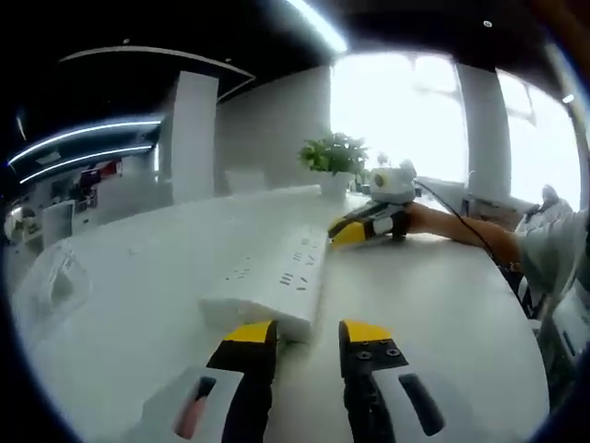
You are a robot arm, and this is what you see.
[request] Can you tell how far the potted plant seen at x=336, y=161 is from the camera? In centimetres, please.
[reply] 85.6 cm.
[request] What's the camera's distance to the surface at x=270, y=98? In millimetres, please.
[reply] 2411 mm.
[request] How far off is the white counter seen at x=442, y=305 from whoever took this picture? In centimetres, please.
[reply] 15.7 cm.
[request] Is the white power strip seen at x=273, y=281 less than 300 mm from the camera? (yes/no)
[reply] Yes.
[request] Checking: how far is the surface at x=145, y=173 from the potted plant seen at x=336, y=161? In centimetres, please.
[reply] 99.5 cm.
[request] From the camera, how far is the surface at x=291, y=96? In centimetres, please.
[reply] 227.3 cm.
